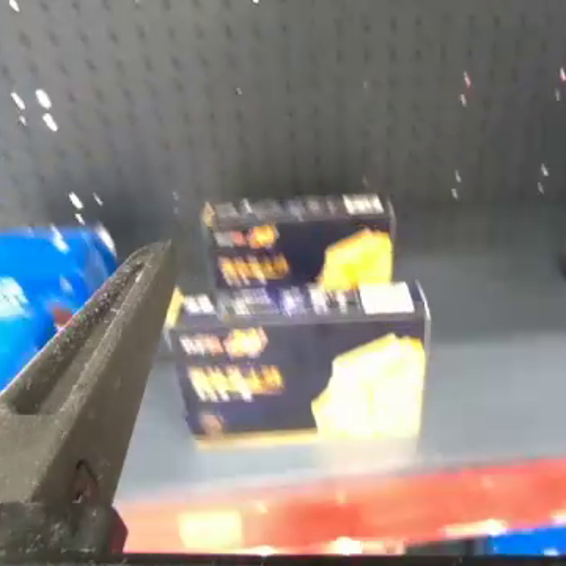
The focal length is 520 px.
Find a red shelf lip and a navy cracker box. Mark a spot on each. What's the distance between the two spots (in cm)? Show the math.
Red shelf lip: at (376, 513), depth ~ 32.8 cm
Navy cracker box: at (299, 356), depth ~ 33.2 cm
Difference in the image plane ~ 11.1 cm
Depth difference = 33.2 - 32.8 = 0.4 cm
Distance = sqrt(difference in the image plane**2 + depth difference**2) = sqrt(11.1**2 + 0.4**2) = 11.1 cm
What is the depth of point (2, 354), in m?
0.299
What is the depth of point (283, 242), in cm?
42.0
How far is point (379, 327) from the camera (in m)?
0.322
